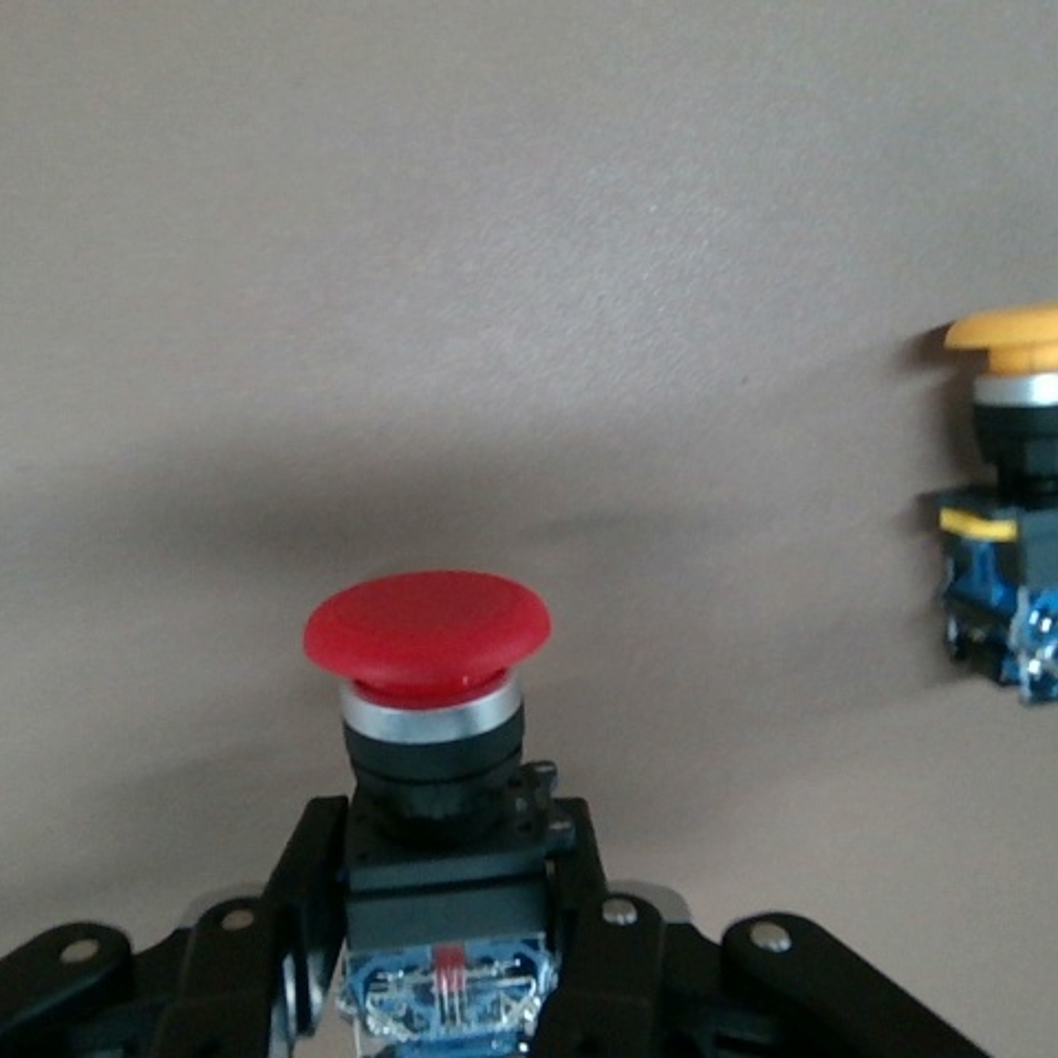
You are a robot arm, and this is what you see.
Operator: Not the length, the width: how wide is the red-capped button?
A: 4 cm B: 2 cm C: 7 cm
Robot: A
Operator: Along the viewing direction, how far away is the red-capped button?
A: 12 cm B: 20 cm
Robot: A
